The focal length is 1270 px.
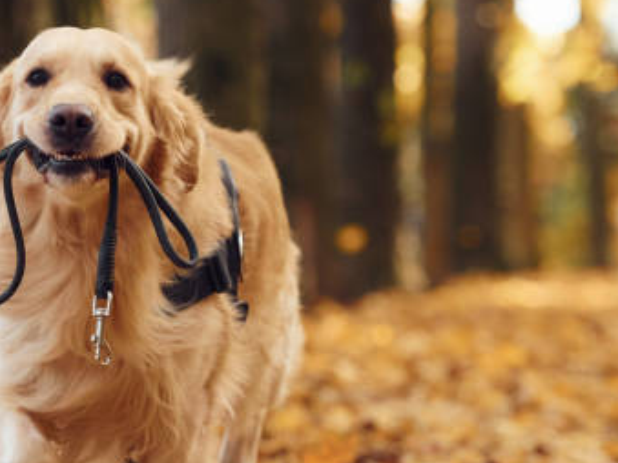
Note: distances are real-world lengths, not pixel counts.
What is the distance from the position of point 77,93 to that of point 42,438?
88 centimetres

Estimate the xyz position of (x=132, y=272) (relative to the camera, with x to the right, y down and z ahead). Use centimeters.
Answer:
(-46, 11, 329)

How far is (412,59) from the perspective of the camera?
85.0ft

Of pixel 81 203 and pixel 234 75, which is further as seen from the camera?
pixel 234 75

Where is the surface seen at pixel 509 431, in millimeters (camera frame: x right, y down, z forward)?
(934, 933, 6023)

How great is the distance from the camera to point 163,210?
3233mm

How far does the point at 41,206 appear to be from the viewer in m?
3.23

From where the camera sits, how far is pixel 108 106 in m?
3.13

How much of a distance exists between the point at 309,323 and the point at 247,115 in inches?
91.8

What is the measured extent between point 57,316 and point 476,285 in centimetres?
1521

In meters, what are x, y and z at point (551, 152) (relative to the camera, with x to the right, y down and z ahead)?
(8.40, -2.75, 45.03)

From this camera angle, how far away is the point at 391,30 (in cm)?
1517

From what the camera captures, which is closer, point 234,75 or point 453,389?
point 453,389

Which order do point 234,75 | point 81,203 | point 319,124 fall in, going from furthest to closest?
point 319,124 > point 234,75 > point 81,203

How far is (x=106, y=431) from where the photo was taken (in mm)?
3368

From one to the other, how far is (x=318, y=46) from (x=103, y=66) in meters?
9.11

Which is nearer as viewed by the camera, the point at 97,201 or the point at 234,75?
the point at 97,201

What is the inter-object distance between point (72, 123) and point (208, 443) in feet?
3.51

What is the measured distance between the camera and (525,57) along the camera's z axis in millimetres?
20185

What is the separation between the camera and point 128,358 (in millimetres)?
3264

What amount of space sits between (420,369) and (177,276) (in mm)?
5121

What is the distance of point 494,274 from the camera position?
20.0 meters

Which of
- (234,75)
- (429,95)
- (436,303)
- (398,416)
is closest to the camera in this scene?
(398,416)
